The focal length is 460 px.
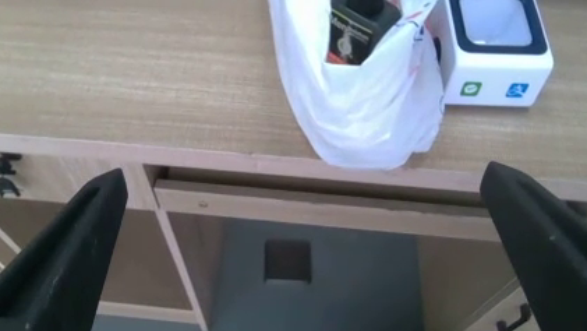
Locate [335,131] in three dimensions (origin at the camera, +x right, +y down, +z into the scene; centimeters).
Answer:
(3.0, -2.5, 34.8)

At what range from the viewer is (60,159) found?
1.509 ft

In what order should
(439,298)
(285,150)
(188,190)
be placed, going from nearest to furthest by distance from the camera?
(285,150) < (188,190) < (439,298)

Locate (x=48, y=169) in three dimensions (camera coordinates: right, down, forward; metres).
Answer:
(-0.271, 0.004, 0.474)

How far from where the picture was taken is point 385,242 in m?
1.18

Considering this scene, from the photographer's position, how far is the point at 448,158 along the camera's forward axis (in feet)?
1.46

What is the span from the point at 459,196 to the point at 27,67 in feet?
1.63

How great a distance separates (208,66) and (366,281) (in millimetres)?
778

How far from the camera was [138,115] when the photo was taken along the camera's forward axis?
0.44m

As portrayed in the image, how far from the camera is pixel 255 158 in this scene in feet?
1.40

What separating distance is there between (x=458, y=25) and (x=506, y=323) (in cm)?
60.5

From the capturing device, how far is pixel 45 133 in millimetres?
415

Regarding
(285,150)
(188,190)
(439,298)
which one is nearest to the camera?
(285,150)

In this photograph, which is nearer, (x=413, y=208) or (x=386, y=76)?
(x=386, y=76)

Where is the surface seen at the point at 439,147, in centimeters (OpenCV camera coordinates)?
(14.0, -1.7, 45.2)

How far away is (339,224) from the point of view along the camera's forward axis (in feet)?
1.83

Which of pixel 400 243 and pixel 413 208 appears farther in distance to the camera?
pixel 400 243

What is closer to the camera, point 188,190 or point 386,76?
point 386,76

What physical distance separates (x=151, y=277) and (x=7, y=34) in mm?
595

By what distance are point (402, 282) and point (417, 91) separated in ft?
2.65

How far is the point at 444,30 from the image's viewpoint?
46.3 cm

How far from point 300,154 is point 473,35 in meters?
0.20

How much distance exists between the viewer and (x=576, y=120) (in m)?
0.49
